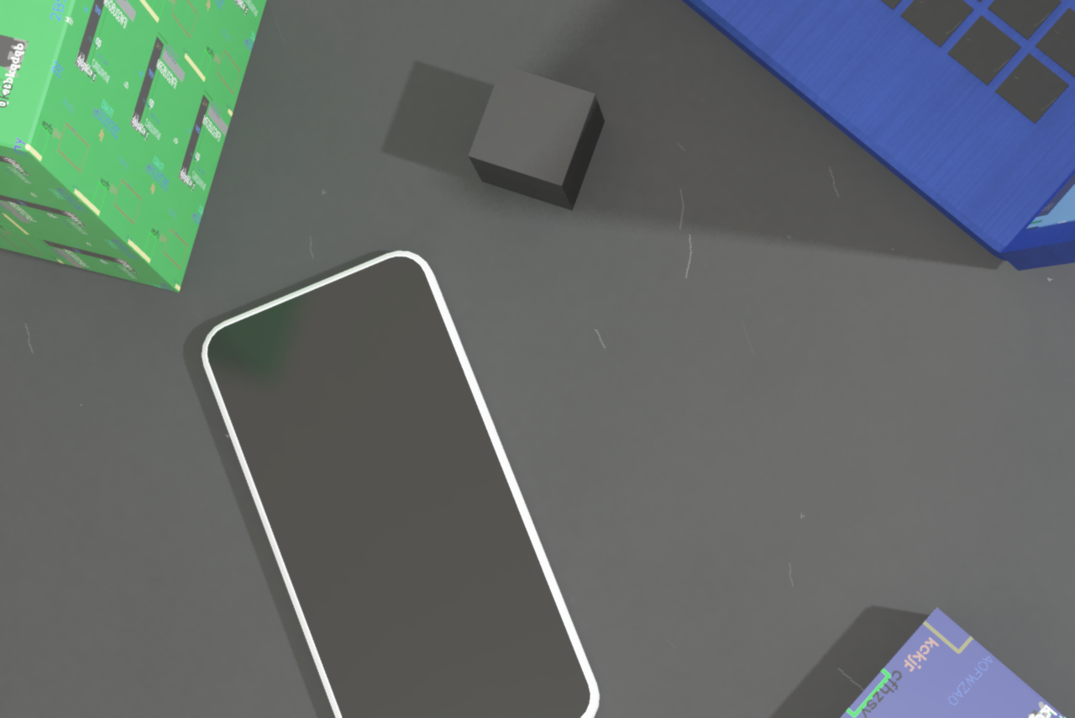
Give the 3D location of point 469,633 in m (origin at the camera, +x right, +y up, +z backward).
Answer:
(-0.021, -0.083, -0.906)

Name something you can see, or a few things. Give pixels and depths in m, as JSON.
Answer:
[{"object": "cube", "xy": [537, 137], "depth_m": 0.911}]

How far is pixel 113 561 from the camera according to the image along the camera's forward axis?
932 mm

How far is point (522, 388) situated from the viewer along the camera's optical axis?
3.042 feet

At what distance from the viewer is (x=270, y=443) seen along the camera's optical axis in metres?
0.925

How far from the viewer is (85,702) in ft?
3.031

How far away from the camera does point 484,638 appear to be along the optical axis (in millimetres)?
905

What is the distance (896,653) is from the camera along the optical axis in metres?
0.874

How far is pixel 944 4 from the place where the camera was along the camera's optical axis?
0.922m

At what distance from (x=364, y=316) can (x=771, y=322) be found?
0.127 m

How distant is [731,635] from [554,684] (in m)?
0.056

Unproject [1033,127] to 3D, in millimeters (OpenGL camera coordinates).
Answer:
(152, 71, -912)

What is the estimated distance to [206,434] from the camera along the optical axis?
0.936m

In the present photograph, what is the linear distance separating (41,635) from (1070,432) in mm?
324
